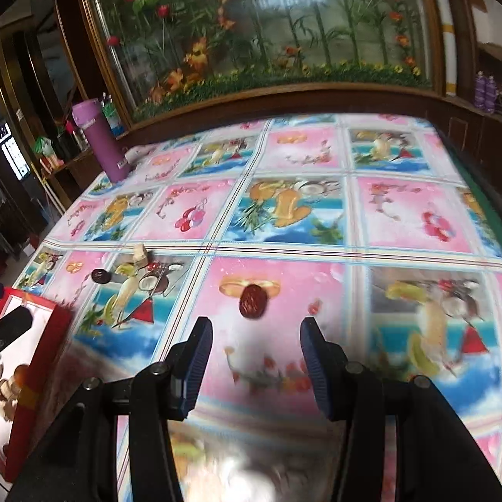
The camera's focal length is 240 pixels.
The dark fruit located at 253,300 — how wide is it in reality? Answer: ~0.8 in
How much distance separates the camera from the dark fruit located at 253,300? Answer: ~7.4 in
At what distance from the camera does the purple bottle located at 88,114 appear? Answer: ~13.3 in
